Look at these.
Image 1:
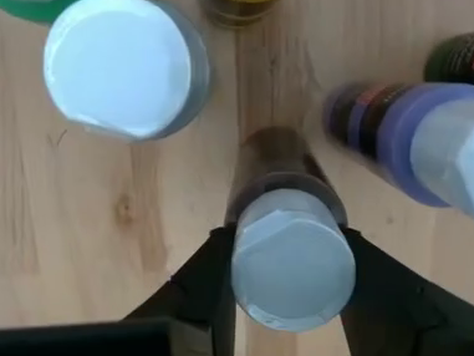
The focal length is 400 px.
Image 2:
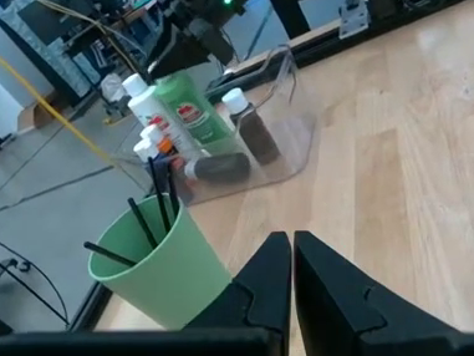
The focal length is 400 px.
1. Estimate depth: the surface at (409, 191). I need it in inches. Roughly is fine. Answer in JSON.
{"answer_in": 14}
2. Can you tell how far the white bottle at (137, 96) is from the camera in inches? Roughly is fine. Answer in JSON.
{"answer_in": 22}
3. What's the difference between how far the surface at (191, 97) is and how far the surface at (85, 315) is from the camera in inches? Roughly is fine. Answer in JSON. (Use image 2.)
{"answer_in": 3}
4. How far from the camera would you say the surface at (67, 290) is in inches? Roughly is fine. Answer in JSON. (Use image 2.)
{"answer_in": 90}
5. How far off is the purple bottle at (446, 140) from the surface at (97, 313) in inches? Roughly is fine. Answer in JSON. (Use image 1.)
{"answer_in": 7}
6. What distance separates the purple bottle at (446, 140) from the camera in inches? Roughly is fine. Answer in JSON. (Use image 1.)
{"answer_in": 3}
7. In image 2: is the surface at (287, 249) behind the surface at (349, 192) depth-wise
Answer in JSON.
{"answer": false}
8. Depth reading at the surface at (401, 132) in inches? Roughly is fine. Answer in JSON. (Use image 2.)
{"answer_in": 17}
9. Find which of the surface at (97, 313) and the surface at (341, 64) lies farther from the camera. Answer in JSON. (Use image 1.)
{"answer": "surface at (97, 313)"}
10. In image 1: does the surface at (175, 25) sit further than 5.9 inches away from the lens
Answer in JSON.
{"answer": false}
